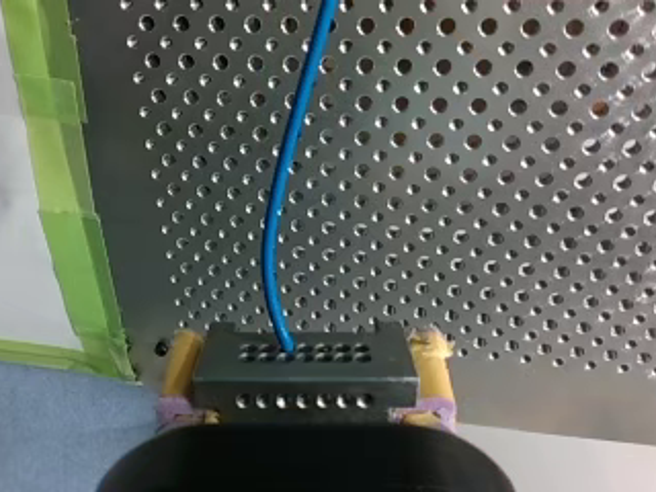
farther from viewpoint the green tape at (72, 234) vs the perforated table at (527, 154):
green tape
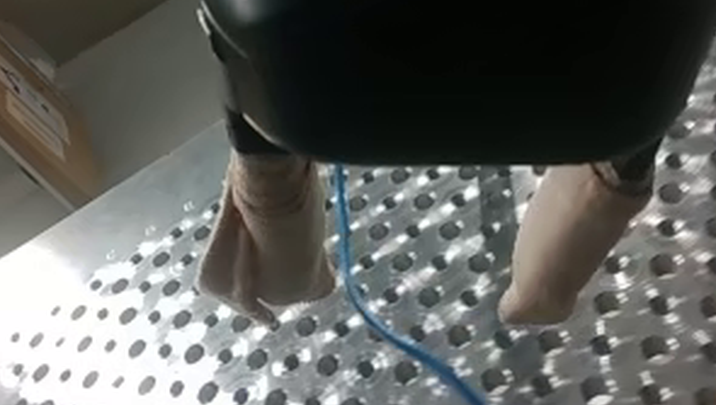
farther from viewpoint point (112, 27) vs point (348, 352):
point (112, 27)
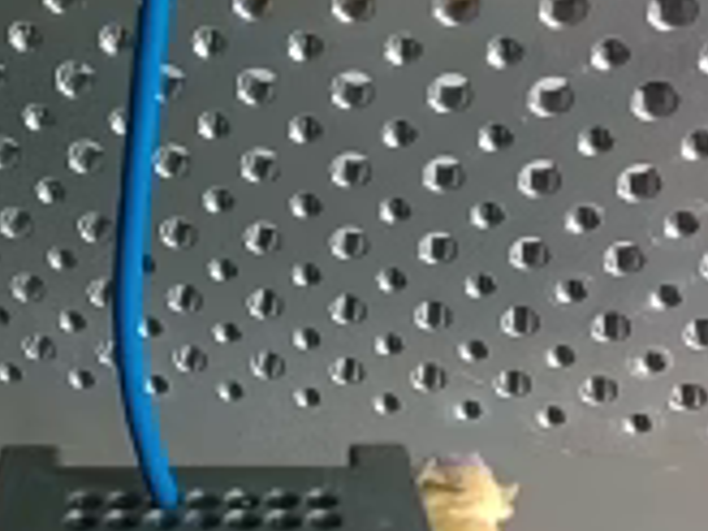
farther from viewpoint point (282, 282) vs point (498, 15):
point (282, 282)
